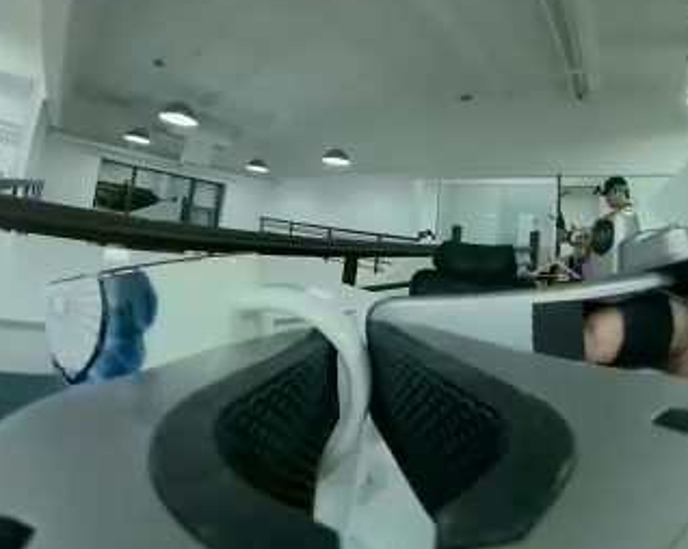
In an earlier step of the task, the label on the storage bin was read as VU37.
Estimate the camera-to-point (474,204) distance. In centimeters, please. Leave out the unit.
548

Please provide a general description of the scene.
The photograph shows a bright indoor room with pale walls and a dark-framed window in the background. Two dark, textured pads dominate the foreground, and a blue and white object is visible on the left. A figure wearing dark headwear appears on the right, near some equipment.

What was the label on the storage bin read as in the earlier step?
The label on the storage bin was read as VU37.

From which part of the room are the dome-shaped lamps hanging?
The dome-shaped lamps are hanging from the ceiling.

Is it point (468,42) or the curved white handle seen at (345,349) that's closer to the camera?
curved white handle seen at (345,349)

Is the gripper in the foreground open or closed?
The gripper appears to be closed on a slender, curved white object.

